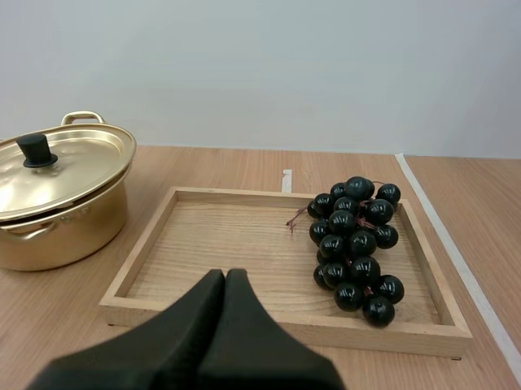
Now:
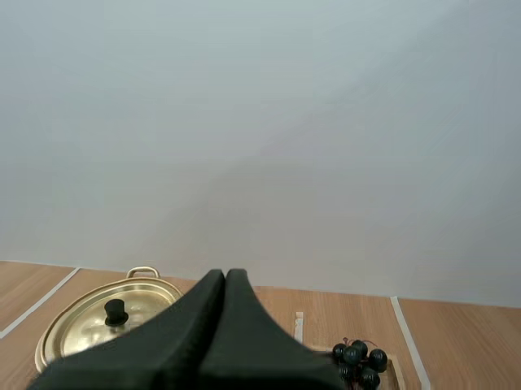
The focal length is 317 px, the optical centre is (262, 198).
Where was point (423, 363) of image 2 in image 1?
[437, 211]
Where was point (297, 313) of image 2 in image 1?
[284, 171]
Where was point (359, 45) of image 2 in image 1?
out of view
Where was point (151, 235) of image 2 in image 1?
[97, 87]
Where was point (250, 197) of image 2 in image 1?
[219, 18]
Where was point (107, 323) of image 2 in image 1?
[26, 165]
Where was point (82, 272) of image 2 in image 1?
hidden
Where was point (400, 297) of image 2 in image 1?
[406, 154]
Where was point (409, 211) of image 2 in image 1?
[430, 28]
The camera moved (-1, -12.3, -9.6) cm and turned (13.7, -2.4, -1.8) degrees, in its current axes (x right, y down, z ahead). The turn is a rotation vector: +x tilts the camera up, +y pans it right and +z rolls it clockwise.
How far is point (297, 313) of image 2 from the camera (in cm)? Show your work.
Match in image 1: (284, 171)
Lens distortion: small
With the camera's turn undone = (284, 171) rotated by (-13.7, 2.4, 1.8) degrees = (297, 248)
Shift in y = 248 - 313 = -65 px
Pixels from centre = 248 - 198 = 50 px
Depth = (focal length · move down - pixels from centre · move ahead) / shift = (317 · (-12.3) - 50 · (-9.6)) / (-65) = (-3899.1 - (-480)) / (-65) = -3419.1 / (-65) = 52.6 cm
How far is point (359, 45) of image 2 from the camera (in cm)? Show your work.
Match in image 1: out of view, so can't triangulate
Depth by eye ≈ 41.4 cm
